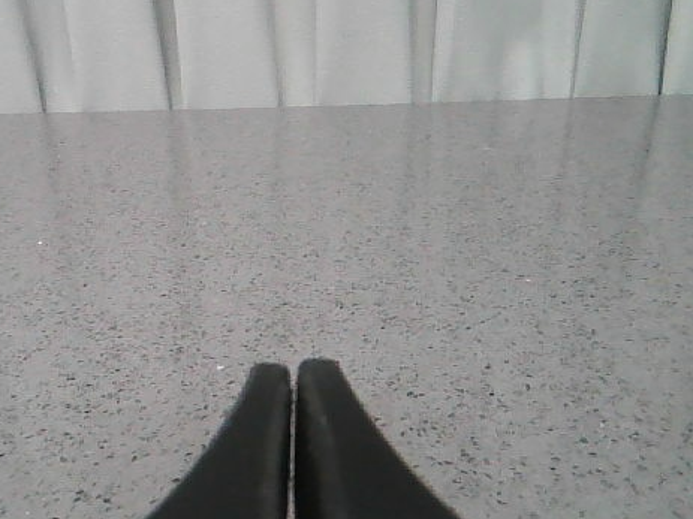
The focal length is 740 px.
**Question:** Tell me the distance from the viewpoint to the spot at column 368, row 17. I need it in centimeters. A rough figure will do. Number only.
**Answer:** 72

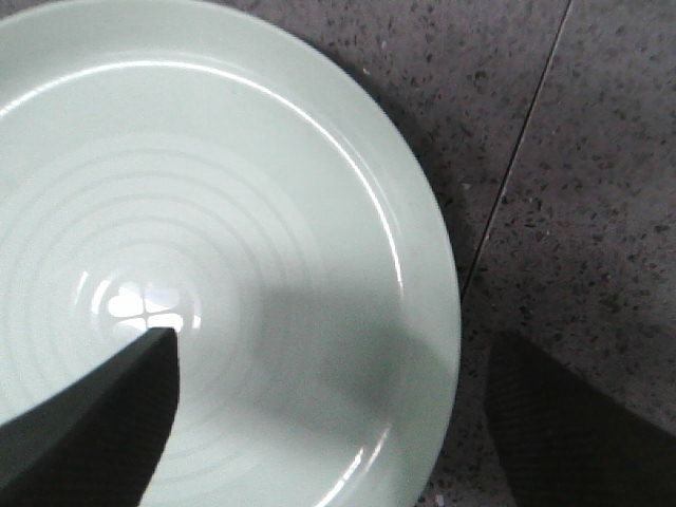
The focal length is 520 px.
**Question:** Tell me the distance from the viewpoint to the spot at column 453, row 413. I need it in centimeters. A rough figure will do. Number only.
**Answer:** 17

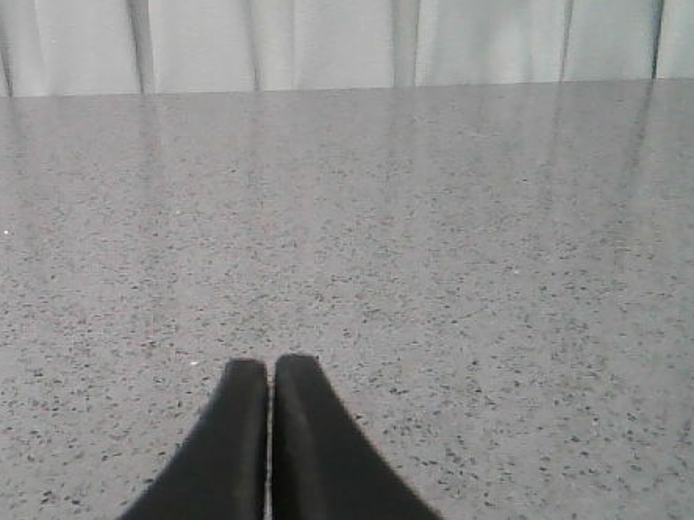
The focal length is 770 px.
**Question:** Tell me the distance from the viewpoint to the spot at column 389, row 498. I need it in centimeters. A rough figure will do. Number only.
**Answer:** 8

